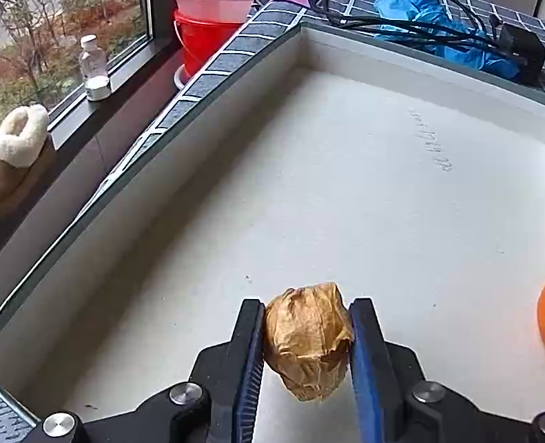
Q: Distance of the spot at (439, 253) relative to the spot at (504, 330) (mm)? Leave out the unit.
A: 47
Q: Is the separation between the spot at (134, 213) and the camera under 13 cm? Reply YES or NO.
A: NO
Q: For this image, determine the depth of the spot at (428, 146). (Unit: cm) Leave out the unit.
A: 23.8
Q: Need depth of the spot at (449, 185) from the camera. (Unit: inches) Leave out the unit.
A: 8.4
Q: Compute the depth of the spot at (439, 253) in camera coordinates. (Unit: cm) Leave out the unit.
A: 18.0
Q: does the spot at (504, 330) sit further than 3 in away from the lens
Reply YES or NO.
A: YES
